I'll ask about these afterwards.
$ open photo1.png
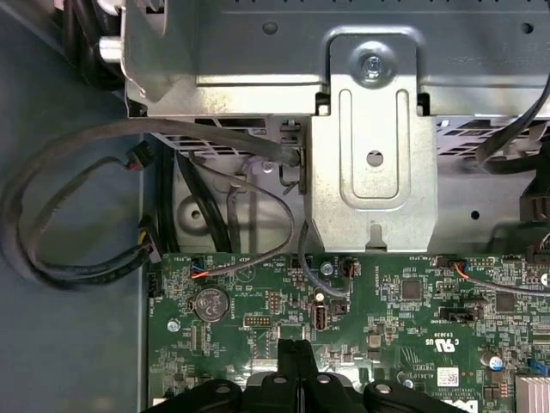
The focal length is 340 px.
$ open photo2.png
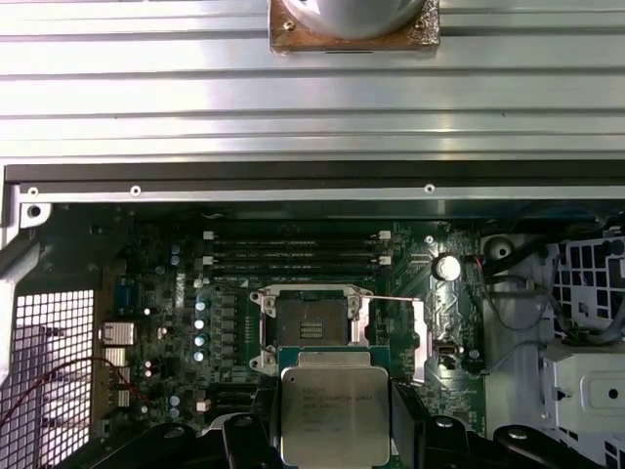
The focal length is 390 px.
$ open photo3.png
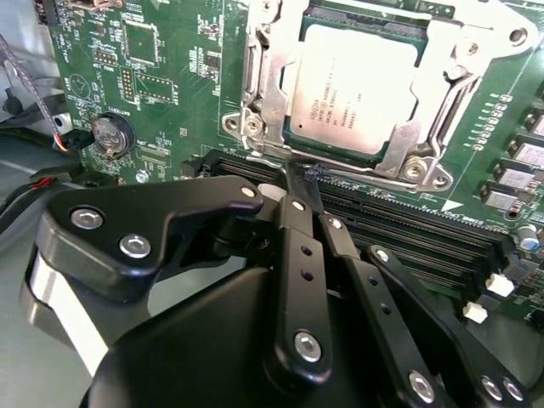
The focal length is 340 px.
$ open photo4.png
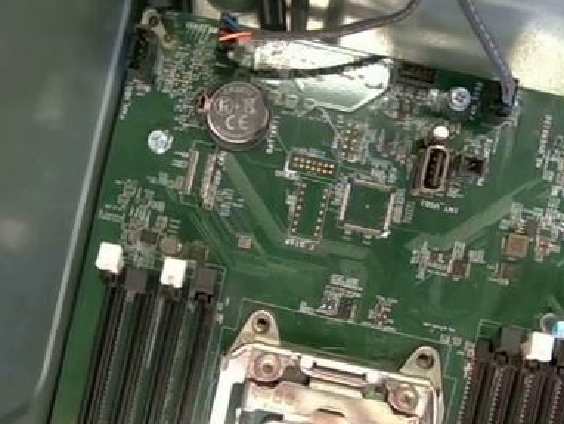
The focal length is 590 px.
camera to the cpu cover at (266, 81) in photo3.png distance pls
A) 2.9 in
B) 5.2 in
B

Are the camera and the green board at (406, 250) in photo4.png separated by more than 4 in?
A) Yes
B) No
A

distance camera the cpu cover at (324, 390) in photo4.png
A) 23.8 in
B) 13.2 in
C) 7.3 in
C

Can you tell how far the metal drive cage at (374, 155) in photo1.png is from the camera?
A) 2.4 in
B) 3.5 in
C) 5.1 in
C

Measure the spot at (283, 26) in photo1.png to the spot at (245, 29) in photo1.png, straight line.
0.6 in

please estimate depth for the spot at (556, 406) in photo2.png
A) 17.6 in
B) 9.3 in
B

